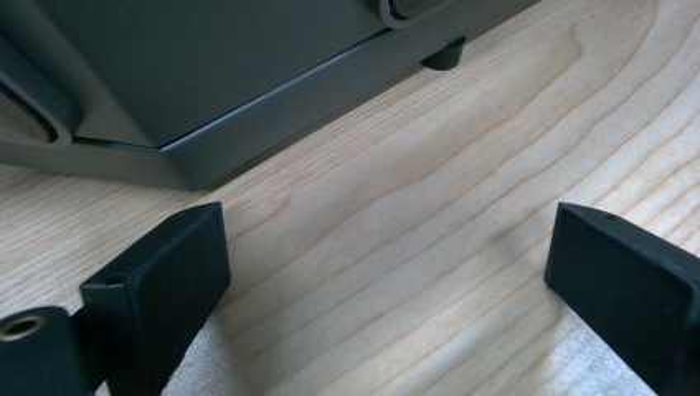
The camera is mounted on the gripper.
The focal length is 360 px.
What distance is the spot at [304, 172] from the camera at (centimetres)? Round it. around 11 centimetres
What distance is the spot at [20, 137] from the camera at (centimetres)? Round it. around 7 centimetres
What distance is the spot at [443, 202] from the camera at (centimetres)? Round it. around 10 centimetres
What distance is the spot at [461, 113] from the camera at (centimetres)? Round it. around 12 centimetres
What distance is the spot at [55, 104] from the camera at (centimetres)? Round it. around 6 centimetres
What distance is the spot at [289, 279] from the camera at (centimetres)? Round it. around 9 centimetres
